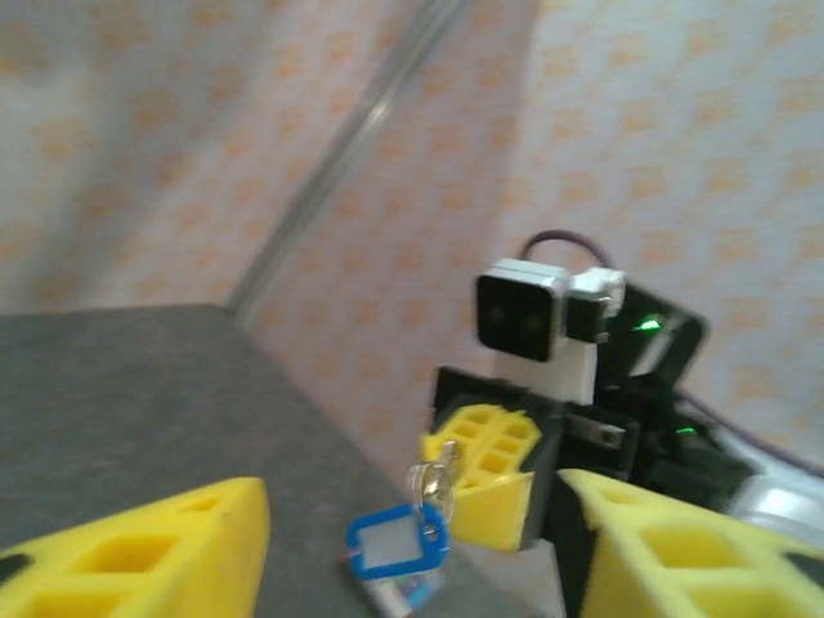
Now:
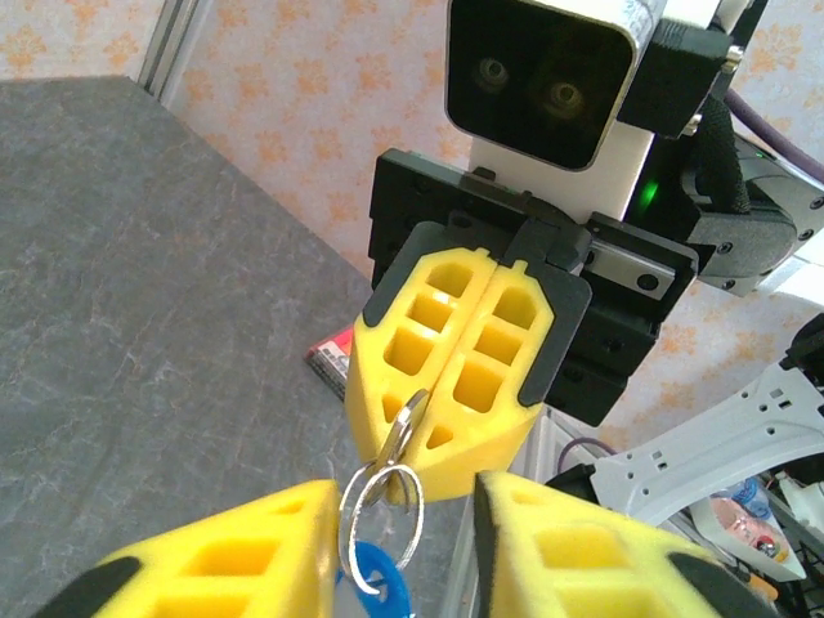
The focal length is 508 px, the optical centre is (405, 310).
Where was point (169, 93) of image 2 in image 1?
[249, 317]
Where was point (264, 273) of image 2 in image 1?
[308, 478]
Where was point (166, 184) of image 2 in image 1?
[236, 393]
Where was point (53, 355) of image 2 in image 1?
hidden
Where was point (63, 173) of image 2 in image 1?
[160, 380]
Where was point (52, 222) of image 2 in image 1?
[145, 421]
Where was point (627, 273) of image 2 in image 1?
moved
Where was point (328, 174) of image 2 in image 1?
[371, 391]
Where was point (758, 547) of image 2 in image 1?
out of view
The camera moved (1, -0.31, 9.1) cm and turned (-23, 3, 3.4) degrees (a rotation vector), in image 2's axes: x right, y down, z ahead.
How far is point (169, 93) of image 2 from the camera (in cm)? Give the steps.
Same point in image 1: (249, 317)
Lens distortion: small
With the camera's turn undone = (249, 317) rotated by (23, -3, -3.4) degrees = (200, 112)
Parallax in x = 200 - 169 = 31 px
Pixels from centre = 200 - 405 = -205 px
Depth = (focal length · move right - pixels from centre · move ahead) / parallax = (508 · 1 - (-205) · 9.1) / 31 = (508 - (-1865.5)) / 31 = 2373.5 / 31 = 76.6 cm
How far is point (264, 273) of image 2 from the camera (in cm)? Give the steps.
Same point in image 1: (308, 478)
Lens distortion: small
With the camera's turn undone = (308, 478) rotated by (23, -3, -3.4) degrees = (289, 275)
Parallax in x = 289 - 264 = 25 px
Pixels from centre = 289 - 405 = -116 px
Depth = (focal length · move right - pixels from centre · move ahead) / parallax = (508 · 1 - (-116) · 9.1) / 25 = (508 - (-1055.6)) / 25 = 1563.6 / 25 = 62.5 cm
